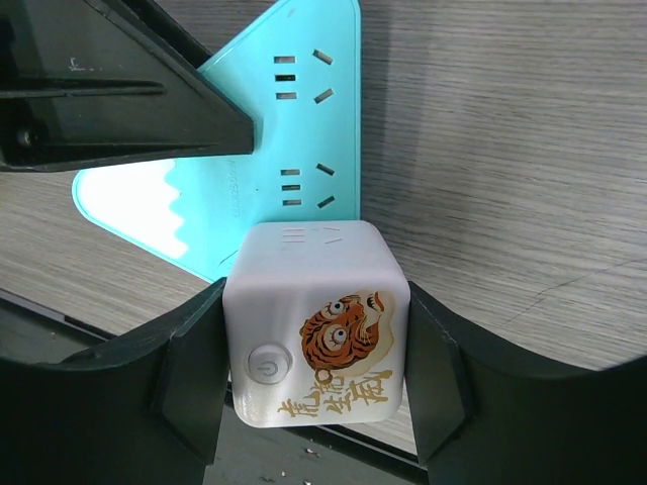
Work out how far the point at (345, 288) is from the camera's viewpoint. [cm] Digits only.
11.4
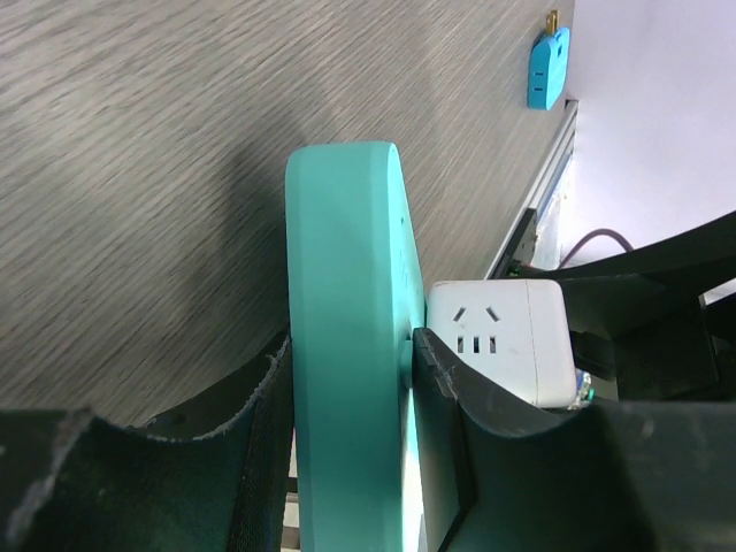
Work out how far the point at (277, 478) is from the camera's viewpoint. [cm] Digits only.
9.4
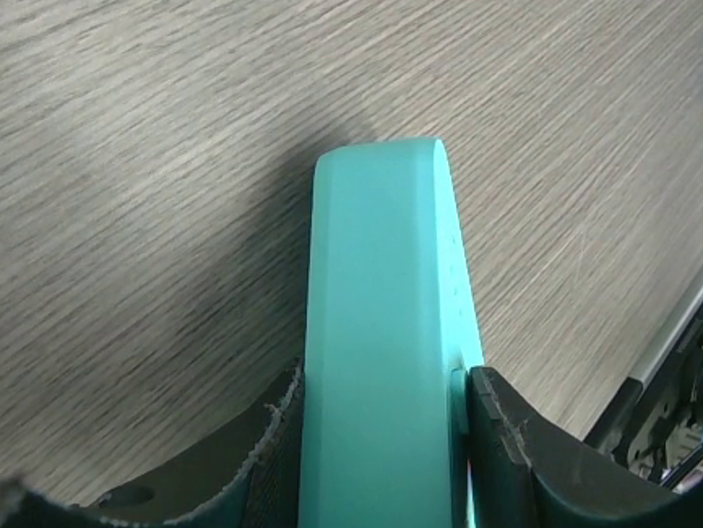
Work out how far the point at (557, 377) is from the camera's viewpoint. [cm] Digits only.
28.5
